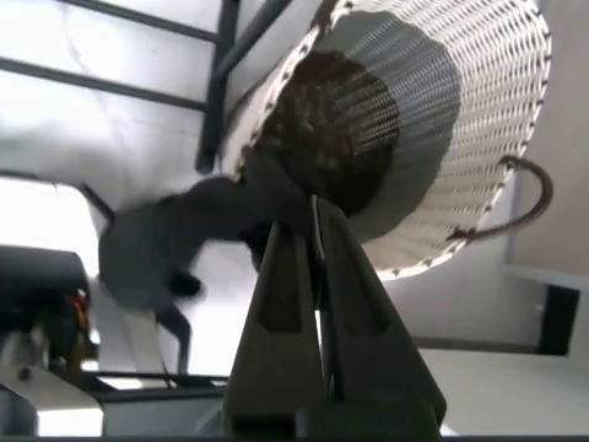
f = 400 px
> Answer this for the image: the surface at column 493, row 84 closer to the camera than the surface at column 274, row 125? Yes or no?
yes
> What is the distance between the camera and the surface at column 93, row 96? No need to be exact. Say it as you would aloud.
seven hundred nineteen millimetres
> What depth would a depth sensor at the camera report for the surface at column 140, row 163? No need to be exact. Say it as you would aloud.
seven hundred sixty-three millimetres
